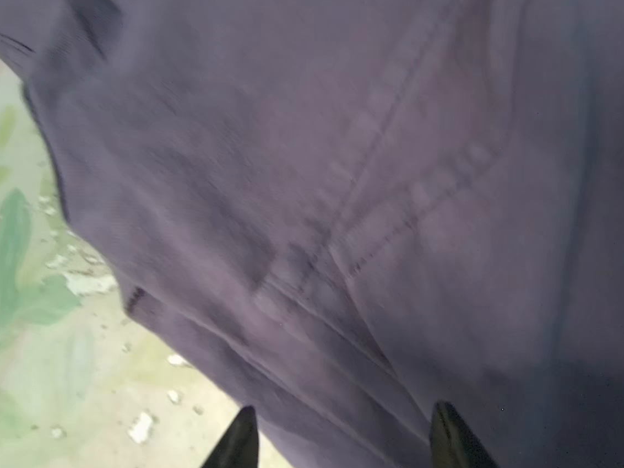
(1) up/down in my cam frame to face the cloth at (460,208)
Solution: Up
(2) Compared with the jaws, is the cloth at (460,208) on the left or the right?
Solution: Right
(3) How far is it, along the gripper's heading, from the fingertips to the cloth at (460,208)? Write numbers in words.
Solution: Six centimetres
